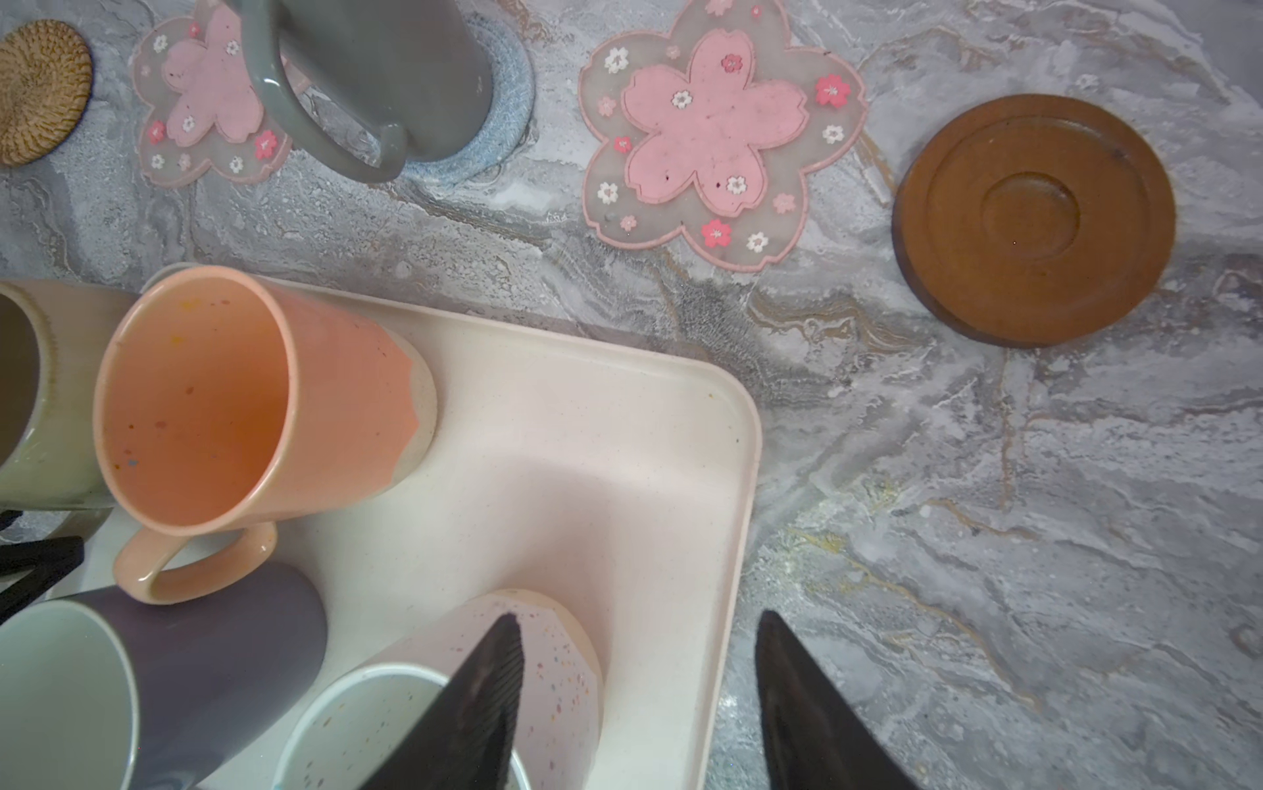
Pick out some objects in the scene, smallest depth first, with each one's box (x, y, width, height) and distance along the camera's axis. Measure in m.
white speckled mug: [274, 590, 329, 200]; 0.156 m
brown wooden coaster: [893, 95, 282, 252]; 0.204 m
orange mug: [93, 267, 344, 337]; 0.205 m
gray mug: [227, 0, 265, 183]; 0.208 m
white tray: [201, 284, 561, 506]; 0.224 m
pink flower coaster: [579, 0, 289, 272]; 0.239 m
blue round coaster: [401, 14, 134, 176]; 0.255 m
pink flower coaster: [132, 0, 159, 188]; 0.298 m

